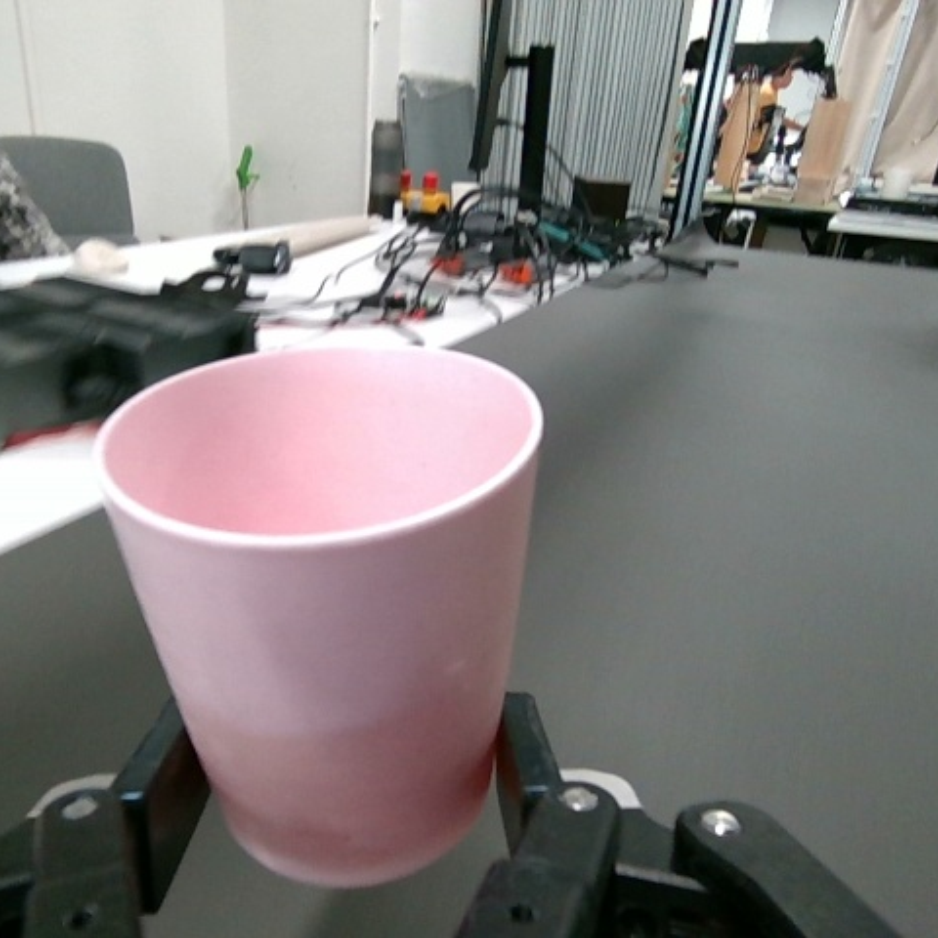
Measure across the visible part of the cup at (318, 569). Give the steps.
Actual size: about 9.3 cm
Edges: (318, 348), (318, 884)
Size in the image = 884 - 348 = 536 px
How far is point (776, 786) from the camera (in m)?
0.254
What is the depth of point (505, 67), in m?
1.176
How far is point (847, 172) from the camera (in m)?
2.698
